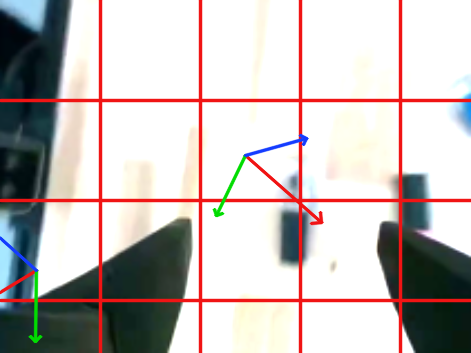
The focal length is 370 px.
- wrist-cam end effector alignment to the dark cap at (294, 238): 1.3 centimeters right; 5.1 centimeters down
